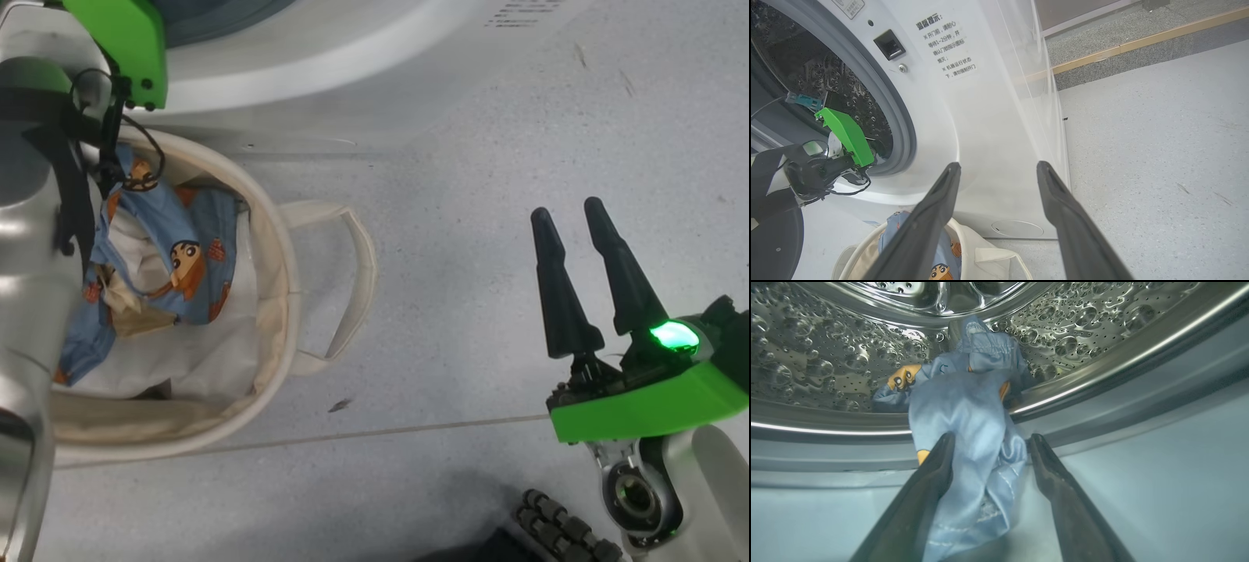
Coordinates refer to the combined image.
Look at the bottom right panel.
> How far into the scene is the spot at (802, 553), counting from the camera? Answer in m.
About 0.095 metres
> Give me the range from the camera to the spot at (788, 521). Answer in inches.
About 3.8 inches
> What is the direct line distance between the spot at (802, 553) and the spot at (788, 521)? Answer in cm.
About 1.9 centimetres
